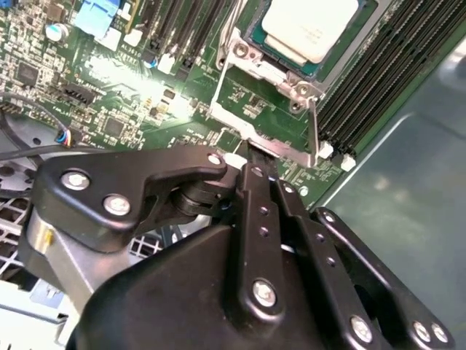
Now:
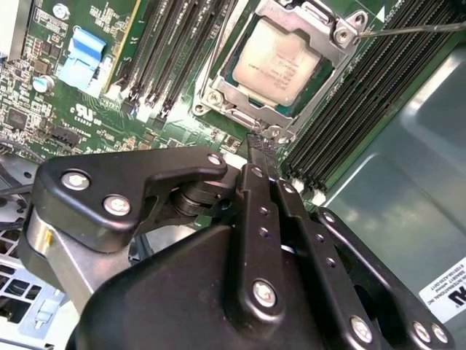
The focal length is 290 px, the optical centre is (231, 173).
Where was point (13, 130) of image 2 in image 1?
[23, 87]
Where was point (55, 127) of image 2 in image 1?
[68, 83]
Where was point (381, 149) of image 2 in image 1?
[416, 108]
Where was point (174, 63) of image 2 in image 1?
[199, 8]
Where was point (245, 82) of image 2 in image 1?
[274, 32]
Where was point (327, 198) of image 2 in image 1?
[356, 164]
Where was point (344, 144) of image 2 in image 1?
[375, 105]
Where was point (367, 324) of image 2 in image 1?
on the gripper
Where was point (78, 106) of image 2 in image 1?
[93, 59]
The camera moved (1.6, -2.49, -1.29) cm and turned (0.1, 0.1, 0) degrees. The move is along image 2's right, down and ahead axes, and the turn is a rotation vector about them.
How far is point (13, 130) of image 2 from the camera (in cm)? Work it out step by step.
In image 1: (23, 87)
Lens distortion: small
Without the rotation = (23, 87) rotated by (-0.1, -0.1, 0) degrees = (22, 87)
Disparity in y = 87 - 130 = -43 px
Pixels from centre = 87 - 173 = -86 px
Depth = (focal length × move down - pixels from centre × move ahead) / disparity = (290 × (-2.49) - (-86) × (-1.29)) / (-43) = (-722.1 - 110.94) / (-43) = -833.04 / (-43) = 19.4 cm
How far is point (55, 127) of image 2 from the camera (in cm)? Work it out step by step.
In image 1: (68, 83)
Lens distortion: small
Without the rotation = (68, 83) rotated by (-0.1, -0.1, 0) degrees = (67, 83)
Disparity in y = 83 - 127 = -44 px
Pixels from centre = 83 - 173 = -90 px
Depth = (focal length × move down - pixels from centre × move ahead) / disparity = (290 × (-2.49) - (-90) × (-1.29)) / (-44) = (-722.1 - 116.1) / (-44) = -838.2 / (-44) = 19.1 cm
